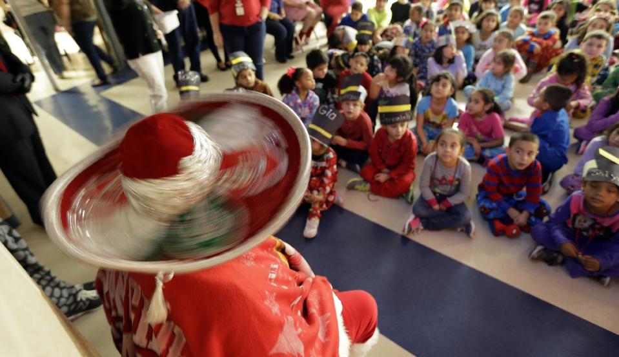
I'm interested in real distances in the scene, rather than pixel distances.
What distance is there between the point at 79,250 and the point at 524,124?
11.9ft

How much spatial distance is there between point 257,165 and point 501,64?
10.8 ft

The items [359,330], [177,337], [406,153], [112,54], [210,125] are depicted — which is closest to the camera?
[177,337]

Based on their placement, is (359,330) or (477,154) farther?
(477,154)

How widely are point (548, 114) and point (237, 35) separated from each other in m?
2.68

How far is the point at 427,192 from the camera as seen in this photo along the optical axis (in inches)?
96.6

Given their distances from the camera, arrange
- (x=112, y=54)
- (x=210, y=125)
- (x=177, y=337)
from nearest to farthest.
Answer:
(x=177, y=337), (x=210, y=125), (x=112, y=54)

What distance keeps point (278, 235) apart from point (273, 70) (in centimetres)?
294

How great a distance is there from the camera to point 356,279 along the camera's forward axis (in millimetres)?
2143

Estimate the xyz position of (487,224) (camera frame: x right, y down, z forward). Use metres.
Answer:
(1.19, 0.30, 2.47)

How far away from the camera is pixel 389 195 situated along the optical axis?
274 cm

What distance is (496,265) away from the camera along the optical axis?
2.19m

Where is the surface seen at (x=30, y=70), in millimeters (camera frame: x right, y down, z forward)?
(-1583, -612, 2088)

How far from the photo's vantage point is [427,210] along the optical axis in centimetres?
243

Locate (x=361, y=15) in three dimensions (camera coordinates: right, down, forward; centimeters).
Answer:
(68, -213, 483)

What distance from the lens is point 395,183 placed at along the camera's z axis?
268 cm

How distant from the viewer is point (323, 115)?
97.1 inches

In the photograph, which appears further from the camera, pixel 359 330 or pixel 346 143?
pixel 346 143

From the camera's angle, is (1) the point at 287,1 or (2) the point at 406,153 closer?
(2) the point at 406,153

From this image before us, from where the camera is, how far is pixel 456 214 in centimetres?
239

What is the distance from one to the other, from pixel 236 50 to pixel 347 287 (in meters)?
2.54

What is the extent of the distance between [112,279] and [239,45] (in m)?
2.96

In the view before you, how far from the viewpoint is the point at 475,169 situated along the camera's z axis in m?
3.01
